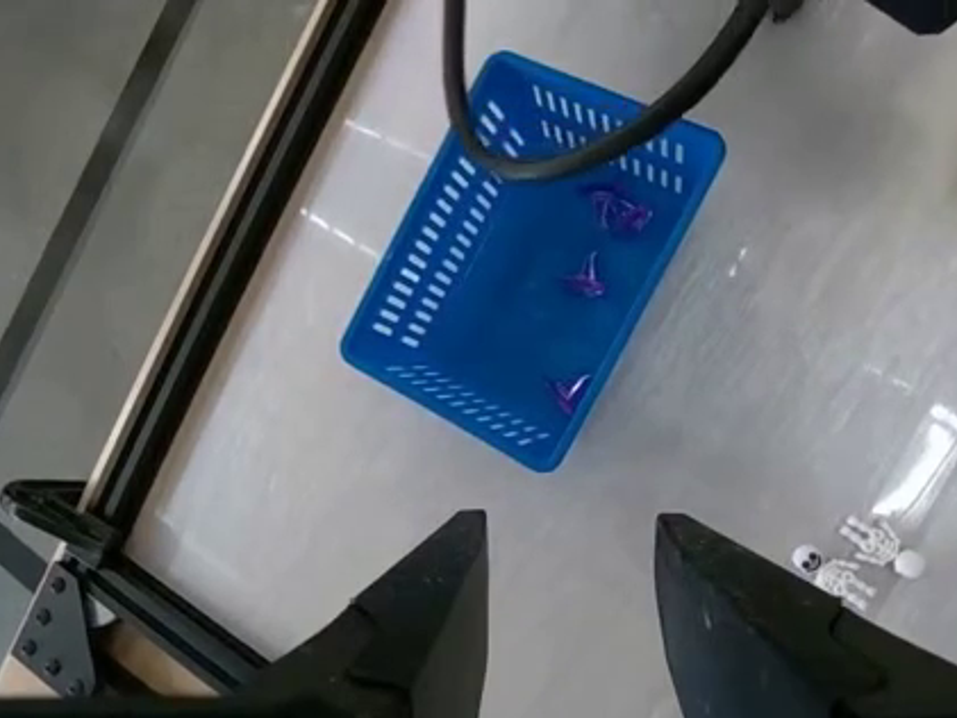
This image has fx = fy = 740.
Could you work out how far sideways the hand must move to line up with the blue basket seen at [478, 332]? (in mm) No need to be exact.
25 millimeters left

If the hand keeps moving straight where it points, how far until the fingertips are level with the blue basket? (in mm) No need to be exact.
approx. 262 millimeters

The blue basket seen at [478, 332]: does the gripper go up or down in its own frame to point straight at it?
down

